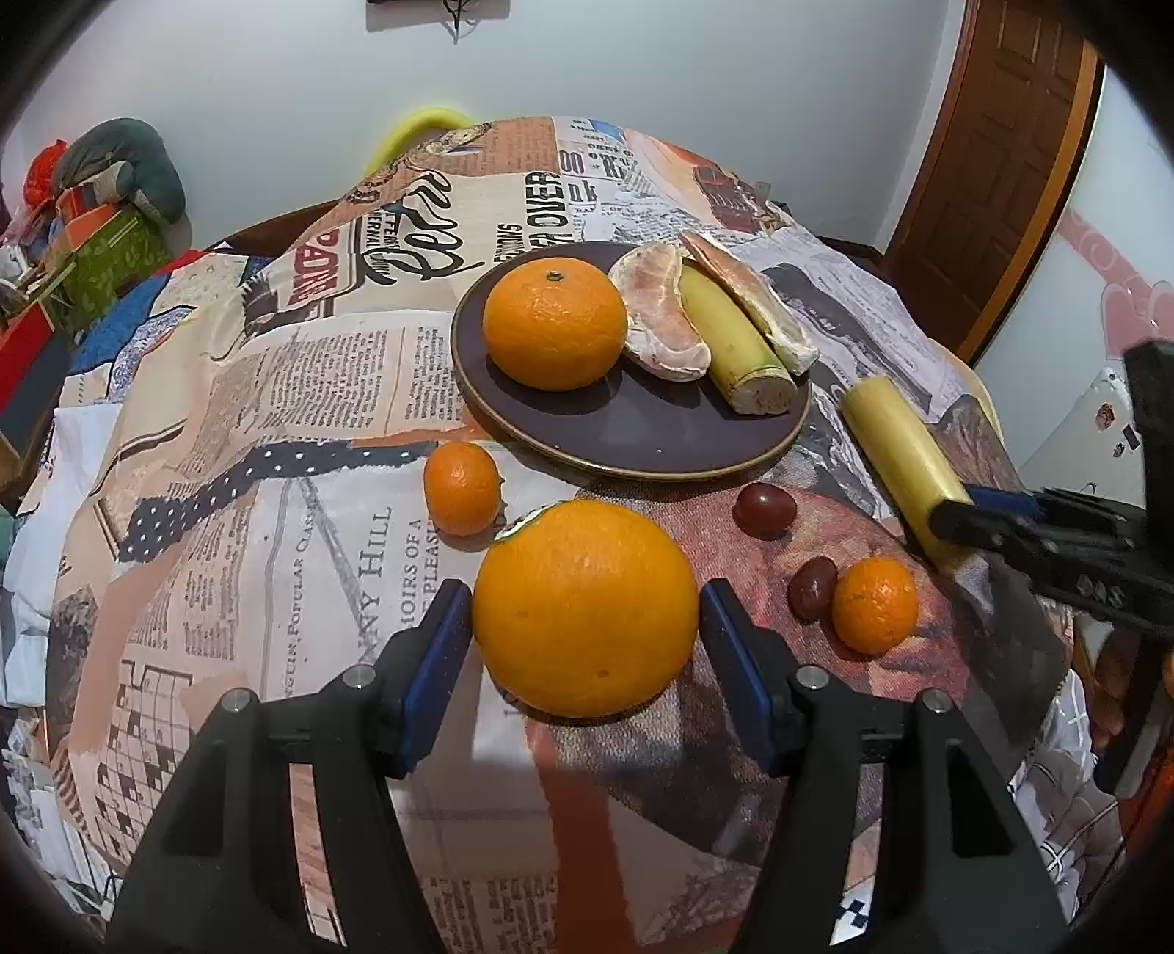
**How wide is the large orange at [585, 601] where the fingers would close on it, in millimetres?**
The large orange at [585, 601]: about 57 mm.

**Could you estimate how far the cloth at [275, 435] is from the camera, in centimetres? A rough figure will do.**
17 cm or so.

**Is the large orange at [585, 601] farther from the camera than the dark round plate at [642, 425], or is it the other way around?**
My answer is the dark round plate.

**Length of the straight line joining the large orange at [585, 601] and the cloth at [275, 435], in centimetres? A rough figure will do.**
Just about 17 cm.

